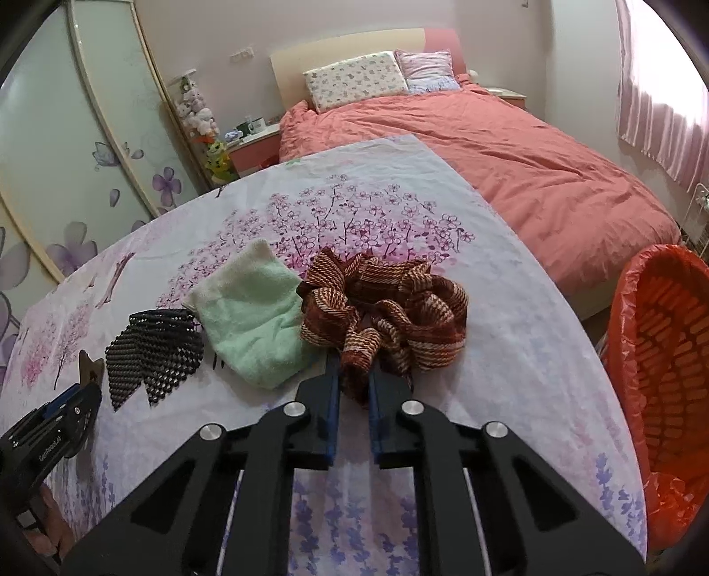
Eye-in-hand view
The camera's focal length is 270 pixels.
Q: Could you estimate how far the pink cover at (523, 150) is from the camera, in m? No need to be exact. Just the number.
A: 0.77
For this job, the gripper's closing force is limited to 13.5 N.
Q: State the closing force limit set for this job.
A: The closing force is limited to 13.5 N.
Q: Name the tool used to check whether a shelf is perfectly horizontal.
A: A spirit level
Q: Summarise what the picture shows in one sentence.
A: The picture shows a black two-fingered gripper at a bunched brown plaid fabric piece on a floral-covered surface in a bedroom.
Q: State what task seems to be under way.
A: The gripper seems to be picking up or placing the gathered brown plaid fabric.
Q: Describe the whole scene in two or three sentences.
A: A black gripper reaches over a surface covered with a white floral cloth, where a brown plaid fabric piece, a pale green cloth and a black textured piece lie. A bed with a salmon-pink cover and pillows stands behind it, with a red-orange basket on the right. A wardrobe decorated with purple flowers is on the left.
Q: 0.23 meters: is the brown striped cloth at (390, 305) farther than that from the camera? (Y/N)
A: N.
Q: Estimate the distance from the camera to the point at (375, 161). (in m) No need to be exact. Just the number.
A: 0.28
